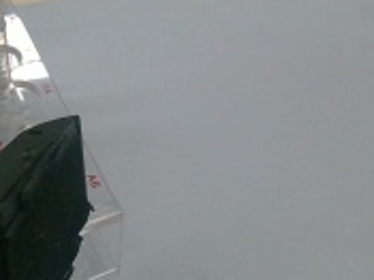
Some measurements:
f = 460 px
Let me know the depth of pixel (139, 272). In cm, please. 21.0 cm
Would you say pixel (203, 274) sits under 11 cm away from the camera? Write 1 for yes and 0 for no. 0
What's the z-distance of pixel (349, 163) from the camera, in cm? 27.7 cm
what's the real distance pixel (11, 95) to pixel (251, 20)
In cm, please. 24.0 cm
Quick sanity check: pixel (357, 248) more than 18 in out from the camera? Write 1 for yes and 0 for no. 0
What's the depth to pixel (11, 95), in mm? 178 mm
